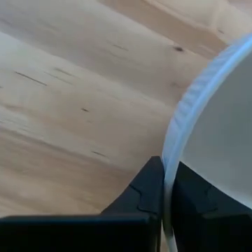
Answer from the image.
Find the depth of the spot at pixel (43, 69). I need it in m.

0.15

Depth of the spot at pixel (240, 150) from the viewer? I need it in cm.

12

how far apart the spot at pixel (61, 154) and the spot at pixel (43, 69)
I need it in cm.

6

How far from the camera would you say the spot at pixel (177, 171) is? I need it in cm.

8

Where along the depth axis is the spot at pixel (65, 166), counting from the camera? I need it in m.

0.16

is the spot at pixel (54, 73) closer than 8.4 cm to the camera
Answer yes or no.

no

